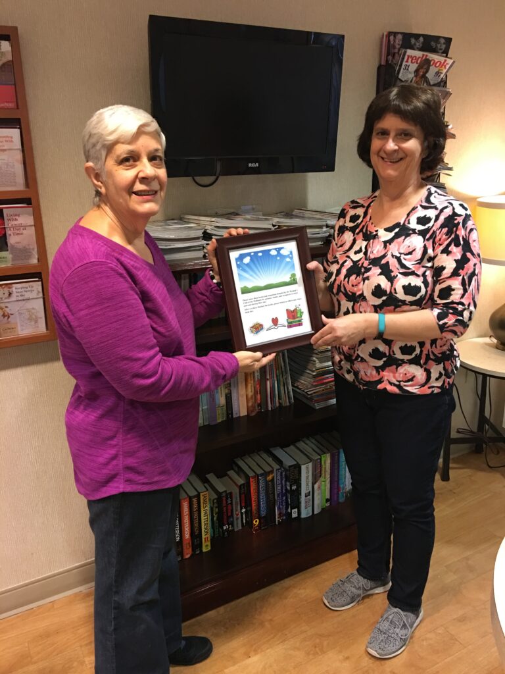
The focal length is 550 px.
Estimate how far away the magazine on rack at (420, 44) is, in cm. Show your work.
Endpoints: (381, 47), (449, 53)
True span: about 25.6 cm
Span in the image = sqrt((449 - 381)^2 + (53 - 47)^2) = 68 px
Depth = focal length * true span / span in the image = 550 * 25.6 / 68 = 207.1 cm
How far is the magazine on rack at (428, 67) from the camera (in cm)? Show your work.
Endpoints: (397, 65), (449, 72)
True span: about 19.6 cm
Span in the image = sqrt((449 - 397)^2 + (72 - 65)^2) = 52 px
Depth = focal length * true span / span in the image = 550 * 19.6 / 52 = 207.3 cm
